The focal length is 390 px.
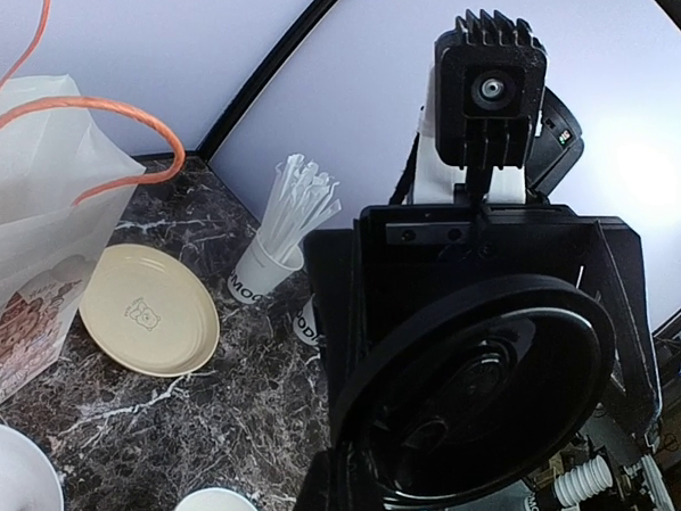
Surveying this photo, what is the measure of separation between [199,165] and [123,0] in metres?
0.44

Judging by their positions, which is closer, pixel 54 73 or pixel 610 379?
pixel 610 379

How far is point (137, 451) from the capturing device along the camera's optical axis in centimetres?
33.5

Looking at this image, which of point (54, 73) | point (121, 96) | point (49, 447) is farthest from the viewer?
point (121, 96)

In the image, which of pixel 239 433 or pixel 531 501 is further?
pixel 531 501

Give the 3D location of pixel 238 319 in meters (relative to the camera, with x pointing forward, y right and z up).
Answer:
(0.582, -0.156, -0.098)

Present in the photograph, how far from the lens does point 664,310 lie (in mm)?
639

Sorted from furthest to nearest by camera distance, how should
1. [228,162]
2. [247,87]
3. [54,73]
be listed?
[228,162]
[247,87]
[54,73]

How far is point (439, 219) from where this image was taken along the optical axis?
0.16 m

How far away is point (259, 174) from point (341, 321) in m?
0.80

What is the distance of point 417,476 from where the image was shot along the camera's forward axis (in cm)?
11.2

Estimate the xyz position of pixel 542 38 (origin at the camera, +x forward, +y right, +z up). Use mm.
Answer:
(605, 392, 418)

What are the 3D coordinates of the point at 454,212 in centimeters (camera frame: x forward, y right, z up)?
(15.8, 4.8, 1.8)

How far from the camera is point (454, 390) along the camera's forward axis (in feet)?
0.32

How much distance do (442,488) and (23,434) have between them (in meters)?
0.37

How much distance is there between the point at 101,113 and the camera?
516mm

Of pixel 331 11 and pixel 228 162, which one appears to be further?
pixel 228 162

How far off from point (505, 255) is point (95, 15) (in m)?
0.53

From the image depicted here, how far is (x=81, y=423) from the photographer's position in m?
0.31

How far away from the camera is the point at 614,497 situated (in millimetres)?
2162

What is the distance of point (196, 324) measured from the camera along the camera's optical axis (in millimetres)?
504

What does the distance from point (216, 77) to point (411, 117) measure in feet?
1.30

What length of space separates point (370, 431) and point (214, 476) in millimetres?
378
